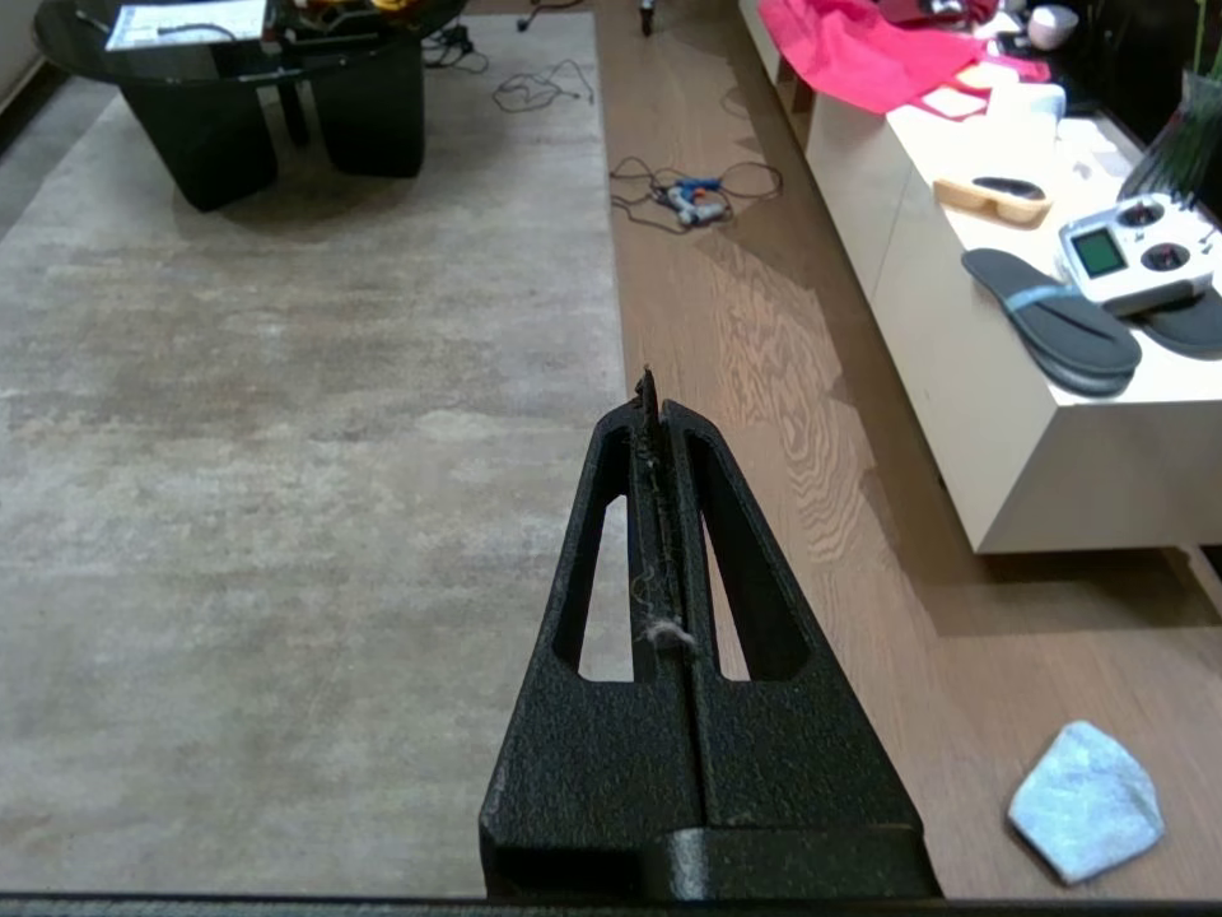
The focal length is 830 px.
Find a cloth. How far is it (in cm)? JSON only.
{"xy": [1086, 800], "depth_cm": 98.8}
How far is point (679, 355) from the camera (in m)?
1.602
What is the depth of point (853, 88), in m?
1.476
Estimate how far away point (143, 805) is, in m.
1.040
